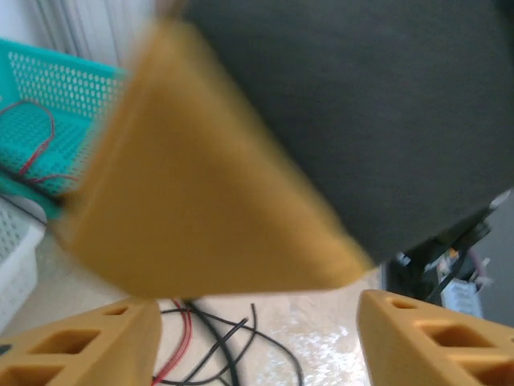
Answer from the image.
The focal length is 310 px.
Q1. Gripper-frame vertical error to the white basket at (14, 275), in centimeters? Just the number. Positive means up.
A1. -11.0

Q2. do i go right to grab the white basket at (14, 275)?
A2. Nope

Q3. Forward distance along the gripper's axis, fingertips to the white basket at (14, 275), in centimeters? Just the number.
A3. 13.6

